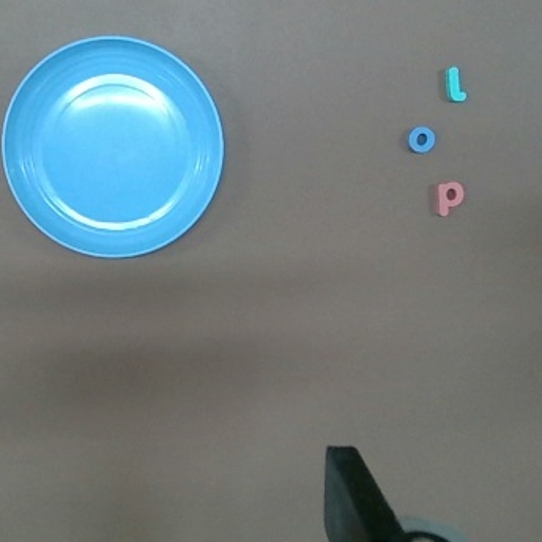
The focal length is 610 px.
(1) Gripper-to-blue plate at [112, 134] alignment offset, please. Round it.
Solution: Lining up the fingers on the blue plate means moving them 6 centimetres to the left and 11 centimetres up.
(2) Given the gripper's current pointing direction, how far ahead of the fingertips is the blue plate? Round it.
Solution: The approach-axis offset between the TCP and the blue plate is 41 centimetres.
